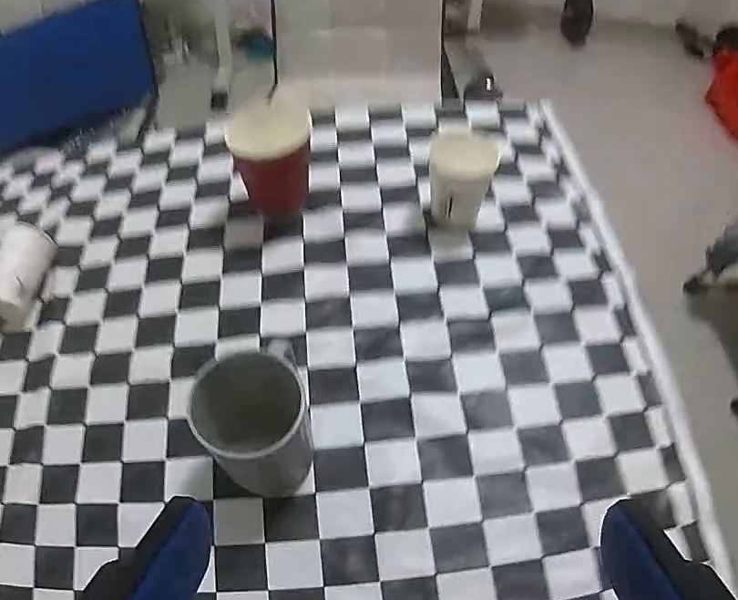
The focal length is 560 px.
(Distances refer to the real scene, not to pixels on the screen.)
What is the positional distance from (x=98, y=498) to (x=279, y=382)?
0.702 ft

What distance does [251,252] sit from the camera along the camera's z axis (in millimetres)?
607

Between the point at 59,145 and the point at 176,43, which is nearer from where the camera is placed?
the point at 59,145

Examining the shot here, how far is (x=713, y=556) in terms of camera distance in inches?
15.62

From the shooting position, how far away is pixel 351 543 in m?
0.425

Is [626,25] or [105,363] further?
[626,25]

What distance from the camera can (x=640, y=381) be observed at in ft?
1.664

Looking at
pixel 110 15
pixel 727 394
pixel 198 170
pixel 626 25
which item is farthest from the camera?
pixel 626 25

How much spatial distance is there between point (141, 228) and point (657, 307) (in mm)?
1396

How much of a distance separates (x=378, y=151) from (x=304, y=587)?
1.695 ft

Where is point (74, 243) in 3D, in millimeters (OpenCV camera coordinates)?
(-364, -77, 626)

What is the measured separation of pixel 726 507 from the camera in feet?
3.696

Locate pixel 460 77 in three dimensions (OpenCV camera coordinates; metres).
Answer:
(0.348, -0.885, 2.082)

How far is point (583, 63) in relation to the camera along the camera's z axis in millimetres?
2286

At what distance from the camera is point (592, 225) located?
630mm

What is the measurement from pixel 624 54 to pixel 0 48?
258.1 cm

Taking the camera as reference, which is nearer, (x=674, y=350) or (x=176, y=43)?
(x=674, y=350)

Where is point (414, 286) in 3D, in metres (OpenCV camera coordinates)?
(0.046, -0.014, 0.576)

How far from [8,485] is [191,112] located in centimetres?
185.7

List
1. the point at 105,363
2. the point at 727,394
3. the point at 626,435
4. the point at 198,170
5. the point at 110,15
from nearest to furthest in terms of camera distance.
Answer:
the point at 626,435 < the point at 105,363 < the point at 198,170 < the point at 110,15 < the point at 727,394

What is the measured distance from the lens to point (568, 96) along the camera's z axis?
2110mm

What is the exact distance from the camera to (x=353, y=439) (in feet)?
1.571

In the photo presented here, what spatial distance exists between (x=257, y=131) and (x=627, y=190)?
5.202ft
